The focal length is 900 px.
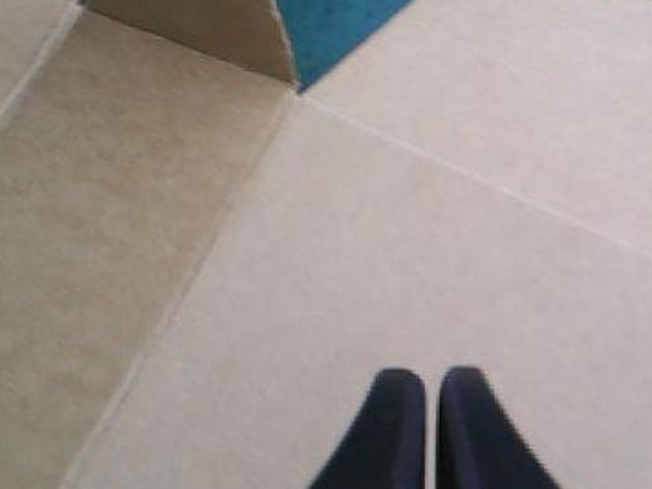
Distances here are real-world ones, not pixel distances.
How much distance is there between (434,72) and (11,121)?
15.6cm

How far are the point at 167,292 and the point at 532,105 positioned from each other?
0.146 meters

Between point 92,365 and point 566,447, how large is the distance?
15.9 cm

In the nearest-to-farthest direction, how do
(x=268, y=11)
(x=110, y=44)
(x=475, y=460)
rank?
(x=475, y=460)
(x=268, y=11)
(x=110, y=44)

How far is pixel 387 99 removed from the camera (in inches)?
13.06

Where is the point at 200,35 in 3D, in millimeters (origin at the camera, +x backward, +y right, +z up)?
(-334, -46, 77)

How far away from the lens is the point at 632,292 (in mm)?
304

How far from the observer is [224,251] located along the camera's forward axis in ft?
1.054

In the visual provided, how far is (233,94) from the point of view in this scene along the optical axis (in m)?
0.338

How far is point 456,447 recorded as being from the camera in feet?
0.317

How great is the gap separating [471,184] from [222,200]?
0.292ft

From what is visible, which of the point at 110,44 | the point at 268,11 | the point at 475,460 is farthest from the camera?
the point at 110,44

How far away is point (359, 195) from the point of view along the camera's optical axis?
1.058ft

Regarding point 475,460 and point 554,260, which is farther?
point 554,260

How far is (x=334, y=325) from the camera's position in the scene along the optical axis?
1.019 feet

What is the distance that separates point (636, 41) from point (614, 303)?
102mm

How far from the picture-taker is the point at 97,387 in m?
0.312

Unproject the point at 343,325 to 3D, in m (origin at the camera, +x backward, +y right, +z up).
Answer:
(-0.310, 0.006, -0.027)

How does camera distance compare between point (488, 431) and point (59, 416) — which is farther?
point (59, 416)

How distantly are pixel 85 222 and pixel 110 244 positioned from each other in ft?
0.041

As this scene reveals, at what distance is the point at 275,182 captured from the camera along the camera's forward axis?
1.072 feet

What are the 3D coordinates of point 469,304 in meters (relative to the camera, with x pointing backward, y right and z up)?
(-0.308, 0.049, -0.021)
